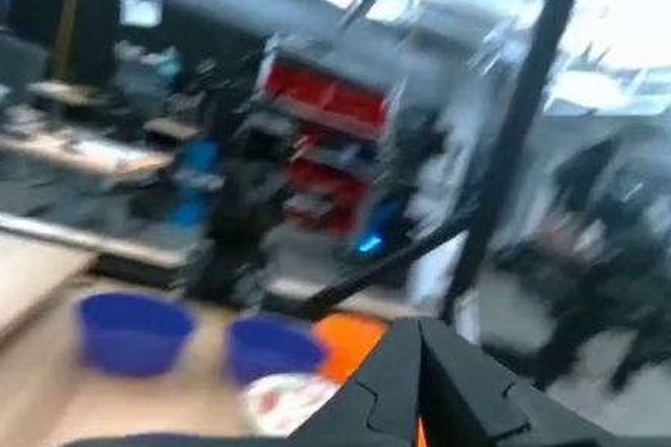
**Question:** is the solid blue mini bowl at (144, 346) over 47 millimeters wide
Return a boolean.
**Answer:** true

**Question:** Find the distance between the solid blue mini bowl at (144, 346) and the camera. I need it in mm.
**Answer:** 476

